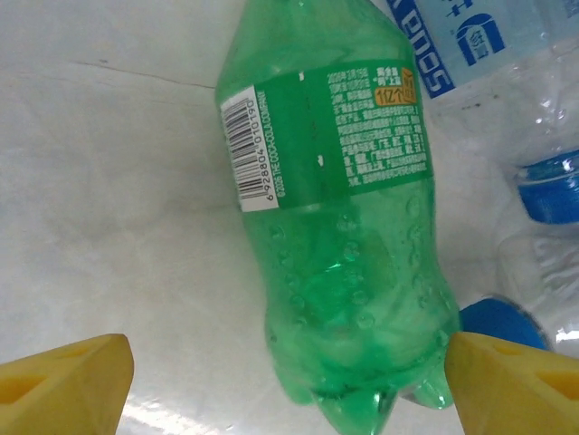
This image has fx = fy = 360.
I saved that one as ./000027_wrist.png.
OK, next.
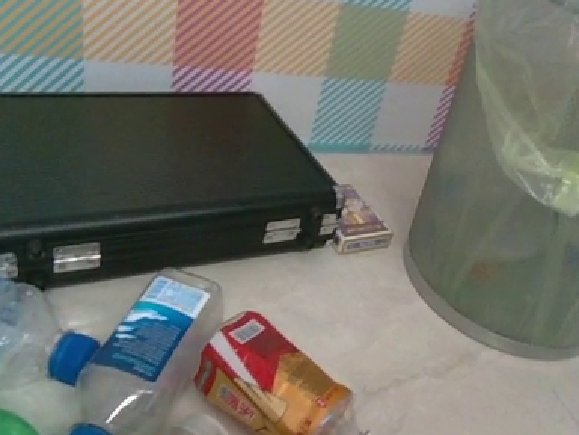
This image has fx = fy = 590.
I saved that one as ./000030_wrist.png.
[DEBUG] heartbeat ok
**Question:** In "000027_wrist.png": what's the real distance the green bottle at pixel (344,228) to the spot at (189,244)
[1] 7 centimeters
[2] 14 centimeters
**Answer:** 1

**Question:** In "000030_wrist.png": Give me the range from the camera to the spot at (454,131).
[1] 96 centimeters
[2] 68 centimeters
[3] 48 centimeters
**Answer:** 3

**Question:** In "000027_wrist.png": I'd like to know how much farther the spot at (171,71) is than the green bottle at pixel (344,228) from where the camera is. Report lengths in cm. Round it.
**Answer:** 4 centimeters.

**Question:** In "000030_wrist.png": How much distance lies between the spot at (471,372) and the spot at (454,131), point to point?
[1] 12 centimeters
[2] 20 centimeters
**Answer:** 2

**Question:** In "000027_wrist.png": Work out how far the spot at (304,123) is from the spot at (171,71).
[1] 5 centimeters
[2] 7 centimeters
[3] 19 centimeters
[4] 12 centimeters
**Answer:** 2

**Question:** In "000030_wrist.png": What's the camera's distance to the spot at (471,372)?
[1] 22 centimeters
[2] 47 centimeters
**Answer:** 2

